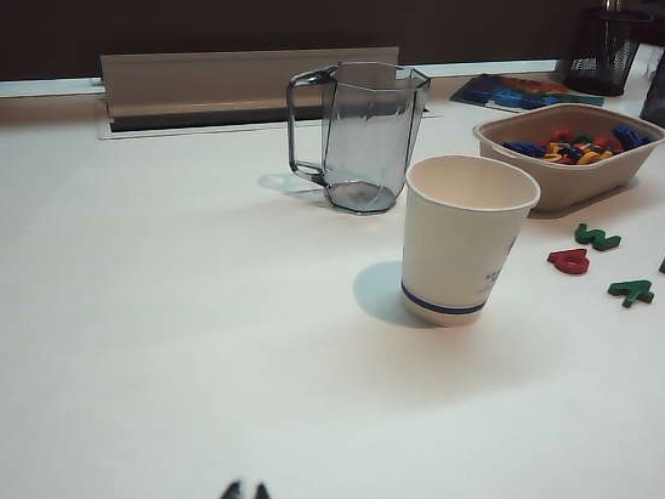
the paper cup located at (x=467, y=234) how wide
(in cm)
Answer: Around 5.8 cm
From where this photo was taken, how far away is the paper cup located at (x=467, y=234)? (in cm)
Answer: Around 29.2 cm
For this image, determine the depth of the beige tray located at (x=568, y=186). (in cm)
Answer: Around 44.5 cm
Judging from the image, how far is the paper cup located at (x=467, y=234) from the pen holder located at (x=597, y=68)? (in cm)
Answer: Around 63.3 cm
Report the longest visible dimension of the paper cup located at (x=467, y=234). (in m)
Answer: Around 0.102 m
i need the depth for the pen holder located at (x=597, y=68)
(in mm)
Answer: Around 764 mm
